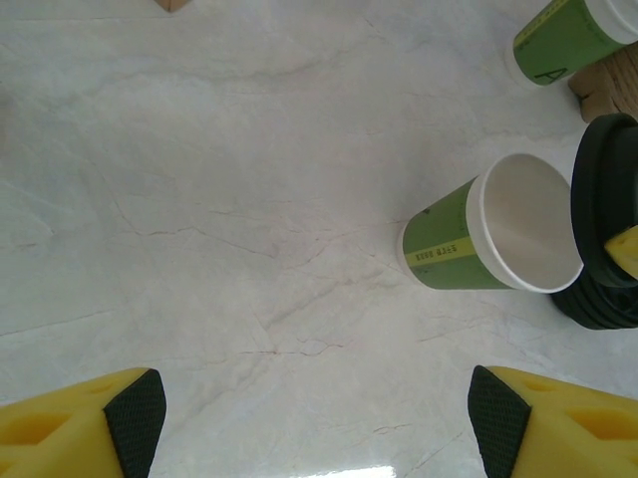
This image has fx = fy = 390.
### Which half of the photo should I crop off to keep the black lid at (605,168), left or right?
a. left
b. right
a.

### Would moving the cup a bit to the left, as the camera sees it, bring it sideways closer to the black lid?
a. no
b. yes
a.

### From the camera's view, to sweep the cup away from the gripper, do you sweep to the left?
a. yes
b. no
b.

